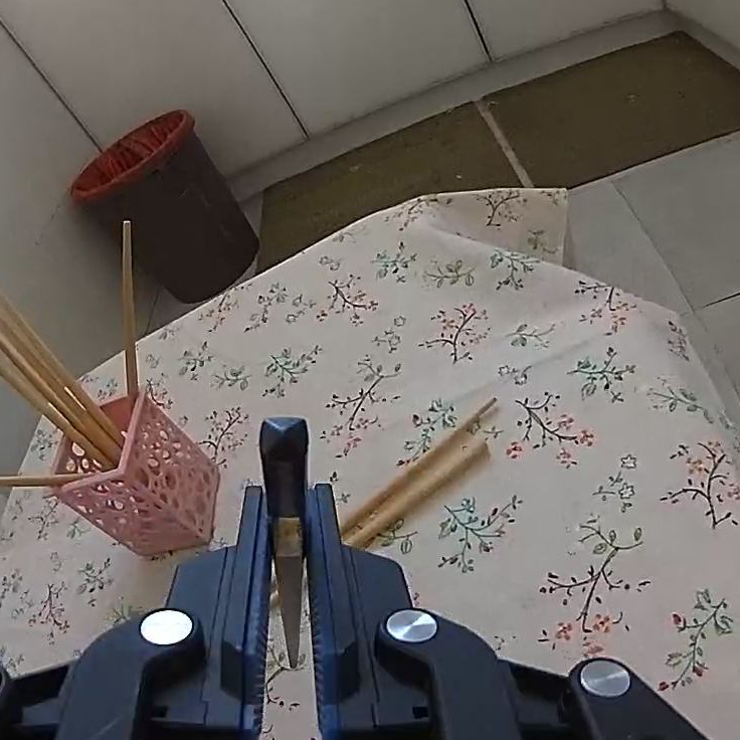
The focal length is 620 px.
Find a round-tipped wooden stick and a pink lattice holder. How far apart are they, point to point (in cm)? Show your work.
Round-tipped wooden stick: pixel (419, 465), depth ~ 38.5 cm
Pink lattice holder: pixel (157, 501), depth ~ 39.7 cm
Gap in the image plane ~ 17.2 cm
Depth gap = 39.7 - 38.5 = 1.2 cm
Total distance = sqrt(gap in the image plane**2 + depth gap**2) = sqrt(17.2**2 + 1.2**2) = 17.2 cm
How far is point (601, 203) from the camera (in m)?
0.818
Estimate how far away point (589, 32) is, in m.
1.008
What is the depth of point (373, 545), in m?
0.365
